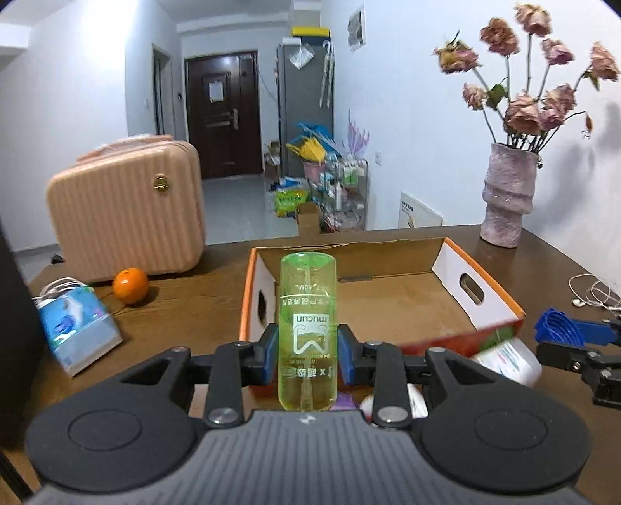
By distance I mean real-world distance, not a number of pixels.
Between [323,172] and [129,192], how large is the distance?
83.74 inches

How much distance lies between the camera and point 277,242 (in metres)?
0.619

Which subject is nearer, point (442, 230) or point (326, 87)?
point (442, 230)

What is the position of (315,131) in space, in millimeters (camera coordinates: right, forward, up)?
(53, 2389, 1126)

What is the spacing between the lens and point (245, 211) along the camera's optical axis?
305.5cm

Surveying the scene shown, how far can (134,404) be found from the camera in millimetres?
56

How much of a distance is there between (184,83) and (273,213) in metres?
2.820

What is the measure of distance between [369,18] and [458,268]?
1.988 metres

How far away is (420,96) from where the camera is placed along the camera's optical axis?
118.4 cm

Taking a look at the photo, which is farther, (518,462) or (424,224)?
(424,224)

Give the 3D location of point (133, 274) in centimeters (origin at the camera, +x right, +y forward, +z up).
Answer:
(-28.5, 40.8, -2.5)

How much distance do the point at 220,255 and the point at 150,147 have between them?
255 millimetres

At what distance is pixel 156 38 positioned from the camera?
230.1 centimetres

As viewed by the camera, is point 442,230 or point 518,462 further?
point 442,230

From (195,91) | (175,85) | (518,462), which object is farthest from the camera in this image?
(195,91)

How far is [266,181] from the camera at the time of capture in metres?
4.100

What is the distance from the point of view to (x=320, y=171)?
2466 mm

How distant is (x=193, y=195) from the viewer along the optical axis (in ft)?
1.513

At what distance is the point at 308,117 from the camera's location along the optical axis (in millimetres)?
2703

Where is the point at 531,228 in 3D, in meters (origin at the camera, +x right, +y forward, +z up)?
(0.663, 0.677, 0.093)

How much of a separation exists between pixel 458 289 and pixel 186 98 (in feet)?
15.407

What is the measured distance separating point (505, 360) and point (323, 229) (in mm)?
2194

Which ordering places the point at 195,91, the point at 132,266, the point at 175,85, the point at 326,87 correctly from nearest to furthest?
the point at 132,266
the point at 326,87
the point at 175,85
the point at 195,91
